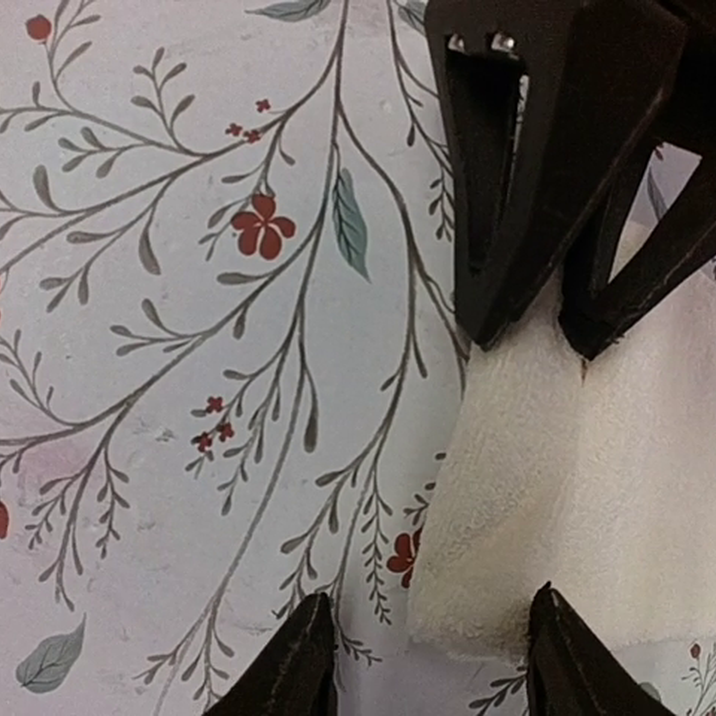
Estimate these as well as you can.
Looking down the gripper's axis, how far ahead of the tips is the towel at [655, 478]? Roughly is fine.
Around 48 mm.
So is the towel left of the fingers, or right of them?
Right.
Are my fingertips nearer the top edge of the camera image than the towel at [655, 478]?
No.
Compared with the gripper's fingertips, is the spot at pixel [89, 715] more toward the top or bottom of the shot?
Bottom.
